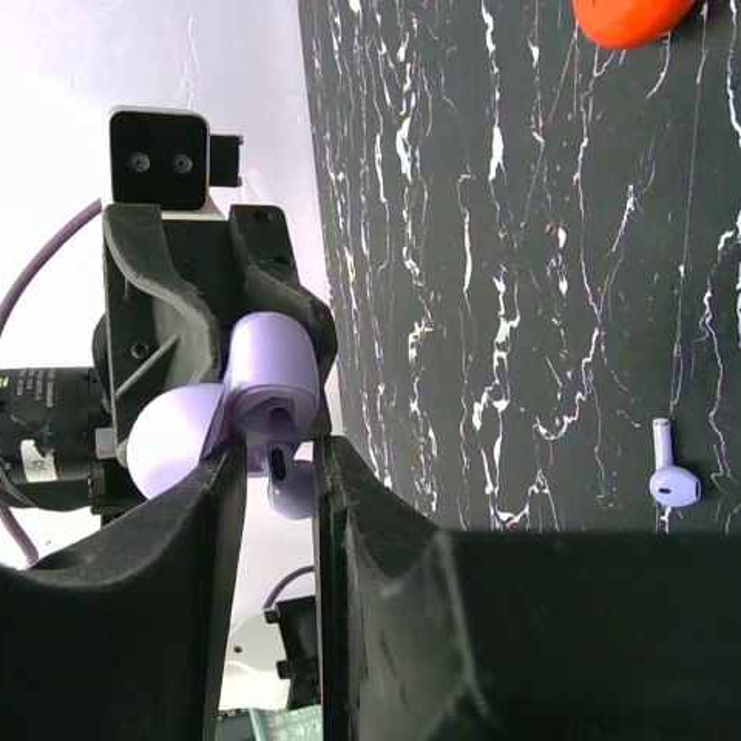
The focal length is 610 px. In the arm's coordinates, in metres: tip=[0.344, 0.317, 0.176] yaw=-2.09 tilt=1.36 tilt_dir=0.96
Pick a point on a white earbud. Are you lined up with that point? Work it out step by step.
White earbud: at (675, 487)
Spot straight below the gripper: (278, 444)
Gap right in the picture ≈ 0.000 m
Gap up in the picture ≈ -0.066 m
Picture right, in the arm's axes = (cos(yaw), sin(yaw)) = (cos(-2.09), sin(-2.09)) = (-0.496, -0.868)
Picture up, in the arm's axes = (-sin(yaw), cos(yaw)) = (0.868, -0.496)
Move = gap right * picture right + gap up * picture up = 0.000 * (-0.496, -0.868) + (-0.066) * (0.868, -0.496) = (-0.057, 0.033) m
Goal = tip + move = (0.344, 0.317) + (-0.057, 0.033) = (0.287, 0.350) m
Distance to move = sqrt((-0.057)^2 + 0.033^2) = 0.066 m
Lined up (within 0.02 m)? 0.066 >= 0.02, so no
